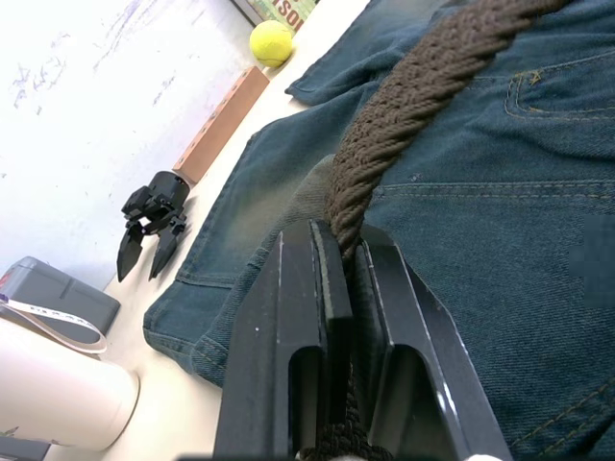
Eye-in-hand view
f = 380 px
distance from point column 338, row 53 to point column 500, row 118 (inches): 11.0
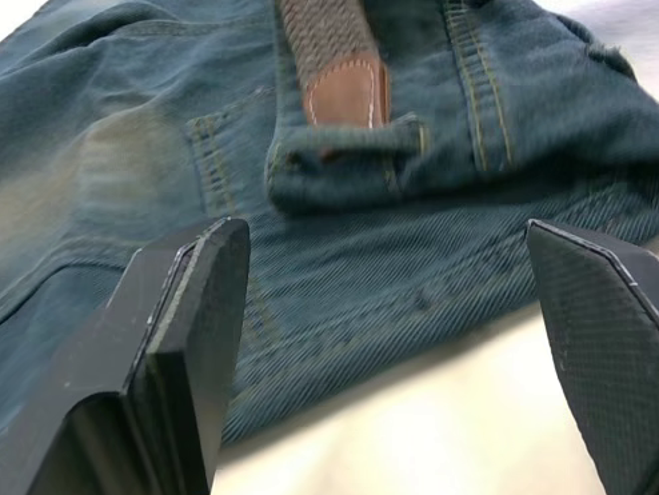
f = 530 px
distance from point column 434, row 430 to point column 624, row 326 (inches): 2.5
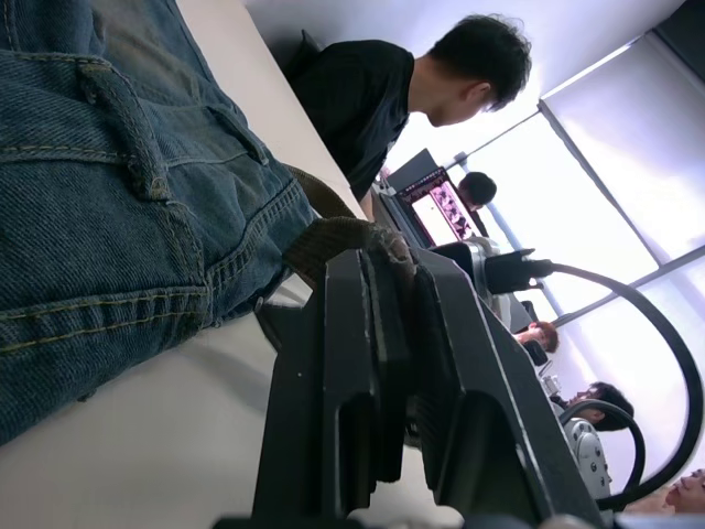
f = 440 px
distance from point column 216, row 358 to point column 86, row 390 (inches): 3.3
